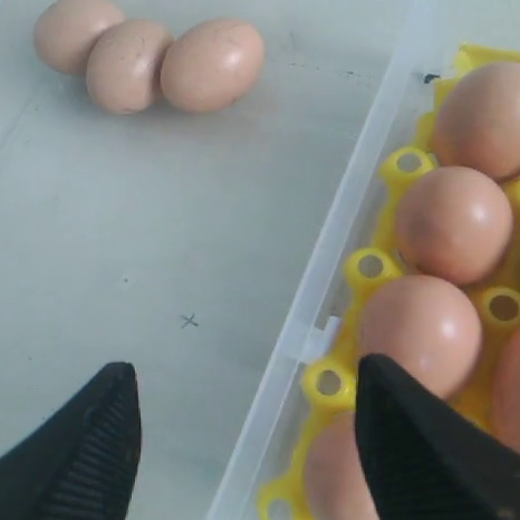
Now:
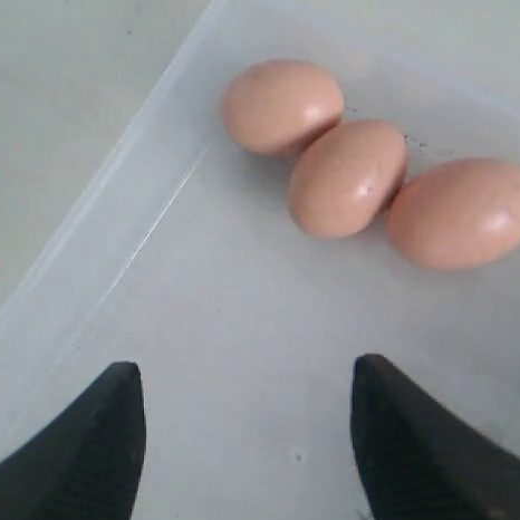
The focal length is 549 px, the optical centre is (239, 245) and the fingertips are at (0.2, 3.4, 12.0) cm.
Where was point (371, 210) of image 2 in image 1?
[147, 77]
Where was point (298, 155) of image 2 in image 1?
[89, 53]
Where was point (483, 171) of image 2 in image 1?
[218, 21]
